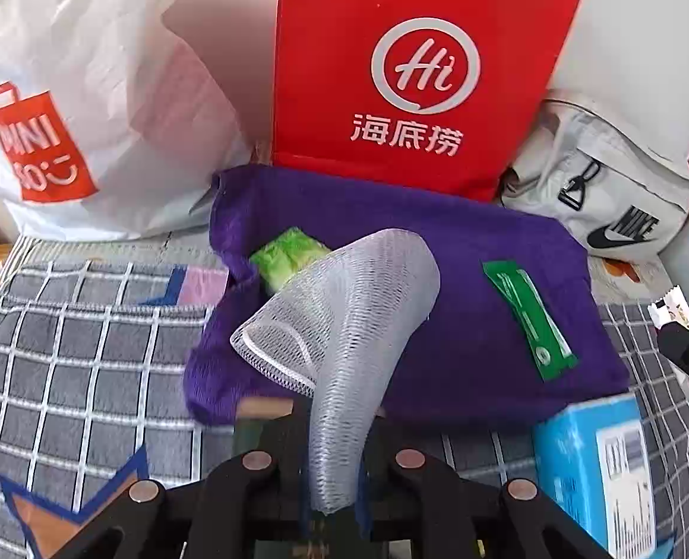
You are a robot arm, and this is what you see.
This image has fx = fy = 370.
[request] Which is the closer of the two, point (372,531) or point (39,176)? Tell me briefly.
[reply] Point (372,531).
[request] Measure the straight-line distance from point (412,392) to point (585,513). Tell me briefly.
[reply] 6.1 in
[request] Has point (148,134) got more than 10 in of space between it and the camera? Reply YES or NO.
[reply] NO
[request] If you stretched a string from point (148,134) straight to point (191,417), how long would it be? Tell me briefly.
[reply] approx 7.2 in
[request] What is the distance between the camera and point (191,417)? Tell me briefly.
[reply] Around 8.2 in.
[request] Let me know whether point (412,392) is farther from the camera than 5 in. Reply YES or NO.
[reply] YES
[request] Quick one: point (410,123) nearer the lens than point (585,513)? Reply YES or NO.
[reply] NO
